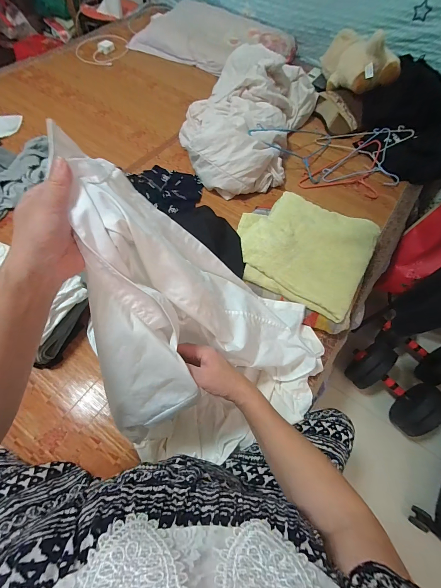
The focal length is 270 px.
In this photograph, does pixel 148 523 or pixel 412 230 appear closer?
pixel 148 523

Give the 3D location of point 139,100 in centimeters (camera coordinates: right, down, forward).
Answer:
(-33.7, -80.9, 114.8)

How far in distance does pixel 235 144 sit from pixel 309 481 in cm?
86.3

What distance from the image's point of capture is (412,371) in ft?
3.755

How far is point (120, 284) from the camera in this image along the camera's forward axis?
13.38 inches

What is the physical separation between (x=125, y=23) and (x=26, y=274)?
1796 millimetres

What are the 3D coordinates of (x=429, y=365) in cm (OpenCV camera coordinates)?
(83.7, 28.7, 110.1)

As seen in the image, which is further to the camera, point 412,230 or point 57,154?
point 412,230

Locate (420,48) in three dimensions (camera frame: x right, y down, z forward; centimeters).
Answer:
(77.6, -95.5, 106.6)

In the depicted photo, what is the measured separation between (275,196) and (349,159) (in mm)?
366

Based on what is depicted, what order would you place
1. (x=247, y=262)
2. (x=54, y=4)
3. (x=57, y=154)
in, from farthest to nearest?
(x=54, y=4)
(x=247, y=262)
(x=57, y=154)

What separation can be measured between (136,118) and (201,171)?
0.441 meters

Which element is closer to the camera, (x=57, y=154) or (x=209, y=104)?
(x=57, y=154)

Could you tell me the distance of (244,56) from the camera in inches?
42.40

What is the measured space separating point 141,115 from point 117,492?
1265mm

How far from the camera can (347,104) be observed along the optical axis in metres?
1.156

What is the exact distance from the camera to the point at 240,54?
1.077 meters

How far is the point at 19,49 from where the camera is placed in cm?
166.8

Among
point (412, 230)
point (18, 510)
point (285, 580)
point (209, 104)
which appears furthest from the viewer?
point (209, 104)

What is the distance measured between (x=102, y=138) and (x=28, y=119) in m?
0.300

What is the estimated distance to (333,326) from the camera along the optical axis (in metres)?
0.686

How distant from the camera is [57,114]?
1.068 meters

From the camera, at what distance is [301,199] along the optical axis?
801 millimetres
